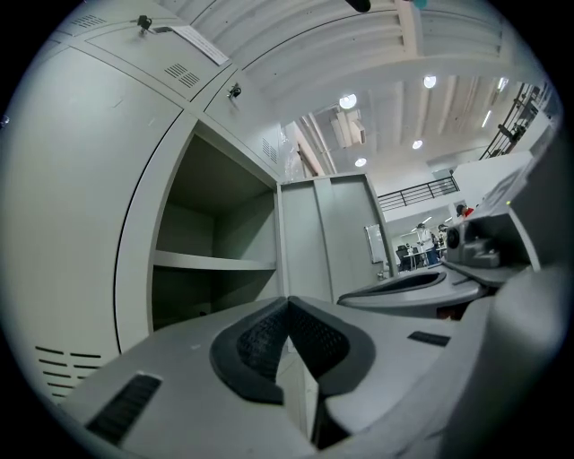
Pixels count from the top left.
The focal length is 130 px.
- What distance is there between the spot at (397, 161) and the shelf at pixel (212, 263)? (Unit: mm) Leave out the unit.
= 7231
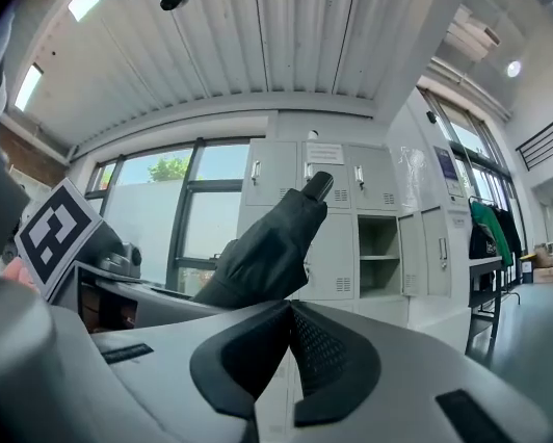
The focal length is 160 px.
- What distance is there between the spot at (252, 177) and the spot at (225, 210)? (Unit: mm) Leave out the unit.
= 836
